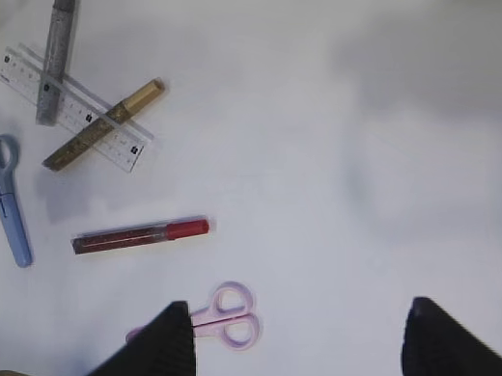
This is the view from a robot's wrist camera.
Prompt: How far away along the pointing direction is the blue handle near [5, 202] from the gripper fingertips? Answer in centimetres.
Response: Roughly 31.3 cm ahead of the tips.

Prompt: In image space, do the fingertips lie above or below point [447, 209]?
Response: The fingertips appear below point [447, 209] in the picture.

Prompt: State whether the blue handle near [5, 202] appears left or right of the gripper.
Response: Left.

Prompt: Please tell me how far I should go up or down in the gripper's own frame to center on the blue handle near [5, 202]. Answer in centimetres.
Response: Go 10.0 cm down.

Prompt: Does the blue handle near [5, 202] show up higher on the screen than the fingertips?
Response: Yes.

